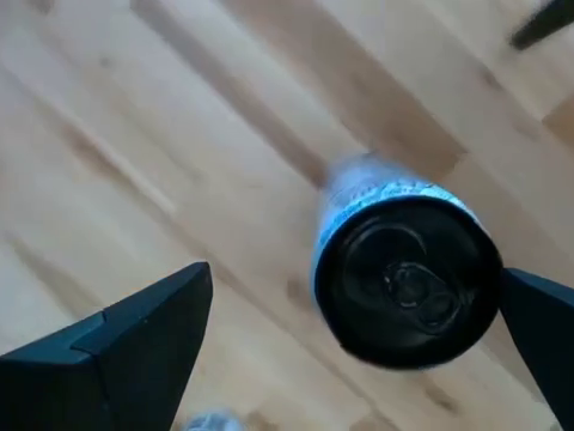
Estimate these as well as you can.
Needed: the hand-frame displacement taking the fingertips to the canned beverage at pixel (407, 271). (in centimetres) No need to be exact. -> The hand-frame displacement from the fingertips to the canned beverage at pixel (407, 271) is 1 centimeter right, 1 centimeter up and 1 centimeter back.
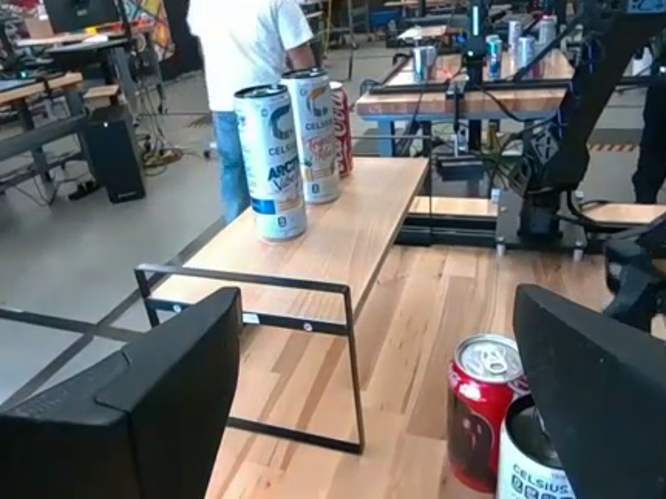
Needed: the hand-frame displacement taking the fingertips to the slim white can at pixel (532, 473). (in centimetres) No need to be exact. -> The hand-frame displacement from the fingertips to the slim white can at pixel (532, 473) is 10 centimeters right, 16 centimeters down and 11 centimeters forward.
